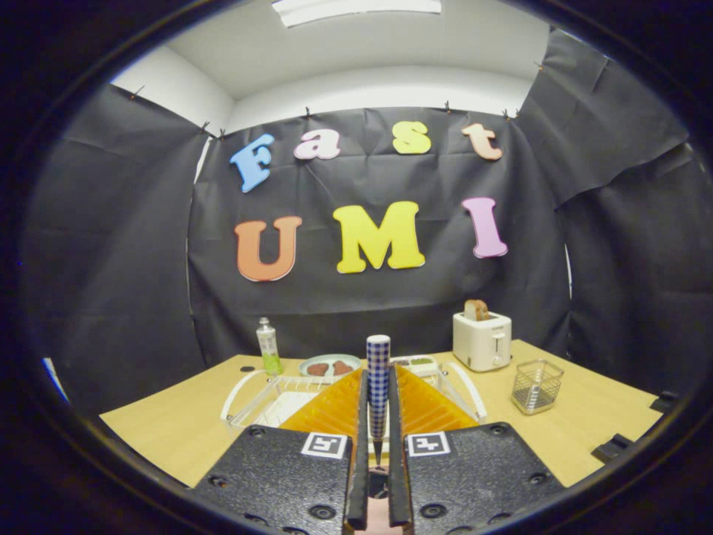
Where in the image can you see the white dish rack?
[269, 397]

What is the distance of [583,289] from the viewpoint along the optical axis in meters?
0.66

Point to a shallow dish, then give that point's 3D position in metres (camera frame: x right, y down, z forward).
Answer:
[330, 360], at (-0.097, 0.365, 0.762)

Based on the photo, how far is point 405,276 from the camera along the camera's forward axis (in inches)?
35.49

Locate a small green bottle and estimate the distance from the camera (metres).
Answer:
[267,345], 0.632 metres

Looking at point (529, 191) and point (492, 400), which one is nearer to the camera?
point (492, 400)

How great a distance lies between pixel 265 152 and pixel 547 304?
5.081 feet

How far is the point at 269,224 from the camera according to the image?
3.113 feet

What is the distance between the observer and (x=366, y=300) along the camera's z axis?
89.6 cm

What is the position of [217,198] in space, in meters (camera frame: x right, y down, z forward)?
(-0.676, -0.379, 0.967)

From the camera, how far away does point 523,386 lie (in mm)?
334

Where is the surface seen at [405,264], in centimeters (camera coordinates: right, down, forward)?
(18.7, -1.5, 91.1)

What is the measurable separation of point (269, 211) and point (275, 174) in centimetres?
21.0

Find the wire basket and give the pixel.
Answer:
(537, 386)

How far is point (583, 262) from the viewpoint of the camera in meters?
0.66

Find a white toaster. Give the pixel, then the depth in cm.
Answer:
(483, 340), 53.0 cm

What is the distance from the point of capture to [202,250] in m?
0.92

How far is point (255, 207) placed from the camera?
962mm

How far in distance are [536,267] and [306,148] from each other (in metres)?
1.22

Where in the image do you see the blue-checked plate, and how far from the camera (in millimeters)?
[378,375], 116 millimeters

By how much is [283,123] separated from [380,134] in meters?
0.54

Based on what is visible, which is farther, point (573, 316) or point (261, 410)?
point (573, 316)

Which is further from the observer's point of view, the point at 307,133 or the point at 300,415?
the point at 307,133
